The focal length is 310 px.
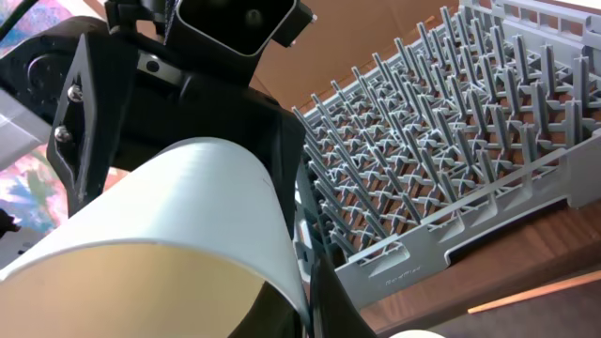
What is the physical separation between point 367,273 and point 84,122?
0.345 metres

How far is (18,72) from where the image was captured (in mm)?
190

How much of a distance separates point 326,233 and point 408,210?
142 millimetres

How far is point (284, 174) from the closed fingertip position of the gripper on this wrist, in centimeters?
6.5

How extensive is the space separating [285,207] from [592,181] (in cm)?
38.7

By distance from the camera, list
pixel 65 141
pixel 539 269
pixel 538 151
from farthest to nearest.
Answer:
pixel 538 151 → pixel 539 269 → pixel 65 141

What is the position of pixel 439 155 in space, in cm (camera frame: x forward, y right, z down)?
(49.7, 23.2, -2.0)

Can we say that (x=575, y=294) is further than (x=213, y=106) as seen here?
Yes

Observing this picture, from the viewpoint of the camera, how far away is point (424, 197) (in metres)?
0.457

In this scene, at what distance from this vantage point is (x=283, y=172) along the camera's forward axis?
0.152m

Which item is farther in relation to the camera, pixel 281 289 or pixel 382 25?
pixel 382 25

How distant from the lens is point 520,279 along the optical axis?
1.123 feet

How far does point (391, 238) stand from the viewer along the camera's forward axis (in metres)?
0.354

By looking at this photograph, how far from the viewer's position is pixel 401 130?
56.4 centimetres

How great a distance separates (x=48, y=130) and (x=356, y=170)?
0.463 m

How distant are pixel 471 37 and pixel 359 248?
1.604ft

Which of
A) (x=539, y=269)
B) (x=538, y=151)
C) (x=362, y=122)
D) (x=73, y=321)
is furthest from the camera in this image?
(x=362, y=122)

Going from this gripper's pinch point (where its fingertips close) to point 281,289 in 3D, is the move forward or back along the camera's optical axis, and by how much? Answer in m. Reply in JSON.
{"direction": "back", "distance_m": 0.025}

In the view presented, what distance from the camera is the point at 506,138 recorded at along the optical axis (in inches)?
17.27

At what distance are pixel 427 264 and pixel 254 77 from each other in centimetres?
62.4

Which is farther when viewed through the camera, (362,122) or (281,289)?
(362,122)

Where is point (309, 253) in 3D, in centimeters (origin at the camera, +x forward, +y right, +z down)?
(44.8, 1.7, 12.7)

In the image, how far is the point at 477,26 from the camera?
58.7 cm

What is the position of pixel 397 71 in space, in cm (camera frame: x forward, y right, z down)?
(67.6, 22.2, -21.3)

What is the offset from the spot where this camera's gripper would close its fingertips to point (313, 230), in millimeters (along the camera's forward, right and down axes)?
(405, 25, 68)

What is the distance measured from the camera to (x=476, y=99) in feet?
1.645

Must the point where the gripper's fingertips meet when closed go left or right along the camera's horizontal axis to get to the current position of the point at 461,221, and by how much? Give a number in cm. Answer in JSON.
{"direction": "right", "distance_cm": 19.0}
